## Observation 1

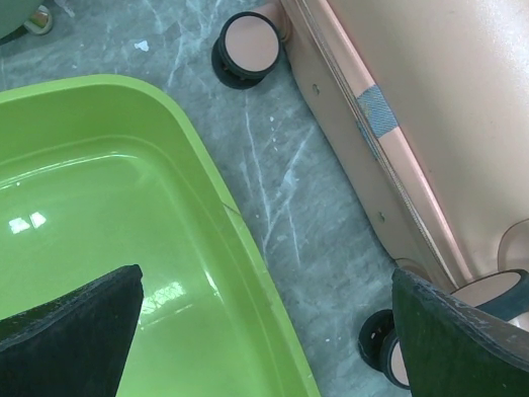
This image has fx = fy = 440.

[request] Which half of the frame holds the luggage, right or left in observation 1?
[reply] Right.
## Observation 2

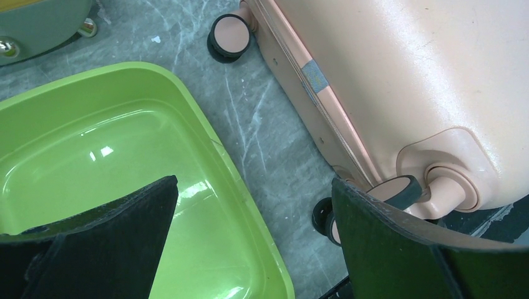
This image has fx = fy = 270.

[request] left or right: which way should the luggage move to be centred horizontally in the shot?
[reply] Left.
